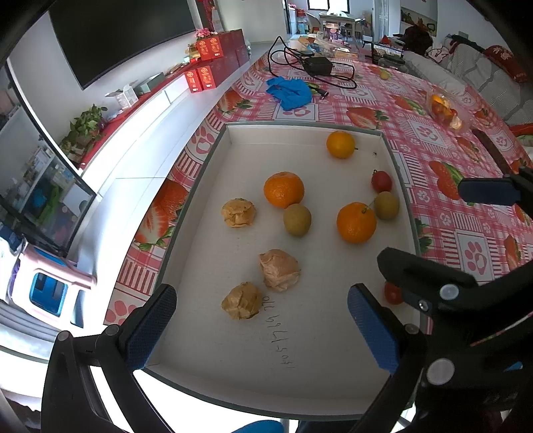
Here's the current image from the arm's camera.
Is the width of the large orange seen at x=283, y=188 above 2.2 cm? Yes
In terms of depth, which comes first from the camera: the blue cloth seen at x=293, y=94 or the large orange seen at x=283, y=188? large orange
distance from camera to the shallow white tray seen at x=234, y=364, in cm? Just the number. 13.4
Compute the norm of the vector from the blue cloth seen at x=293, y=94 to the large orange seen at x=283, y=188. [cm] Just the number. 26.6
